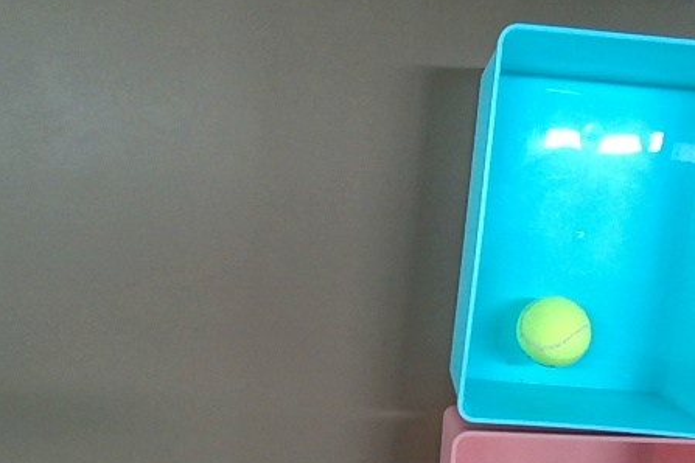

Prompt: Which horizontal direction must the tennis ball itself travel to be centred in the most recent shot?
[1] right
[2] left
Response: [2] left

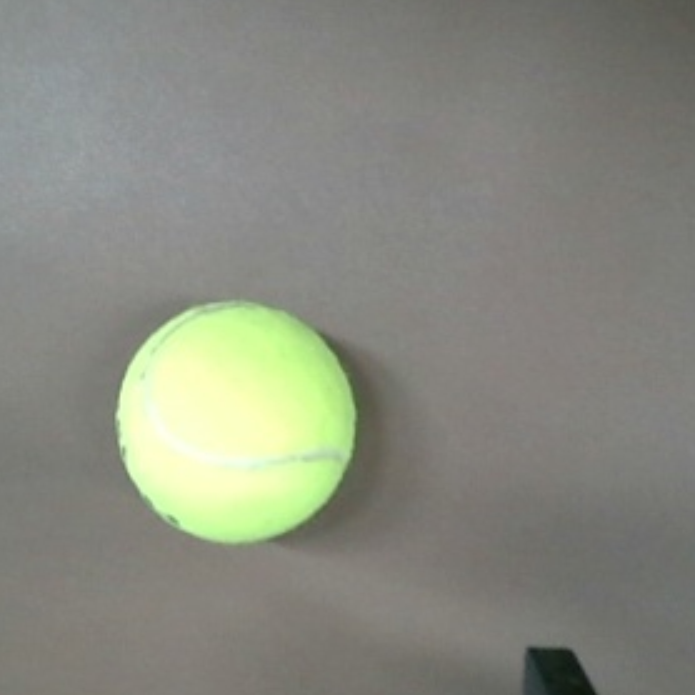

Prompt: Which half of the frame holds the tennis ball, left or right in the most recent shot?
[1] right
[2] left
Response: [2] left

